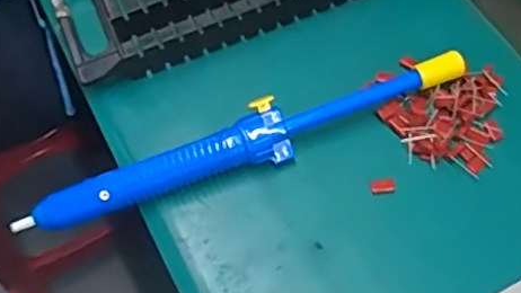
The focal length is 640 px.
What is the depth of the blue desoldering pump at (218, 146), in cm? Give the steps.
Endpoints: (28, 215), (463, 75)
Actual span: about 31.0 cm
Apparent span = sqrt((463 - 28)^2 + (215 - 75)^2) = 457 px
Distance = focal length * actual span / apparent span = 640 * 31.0 / 457 = 43.4 cm
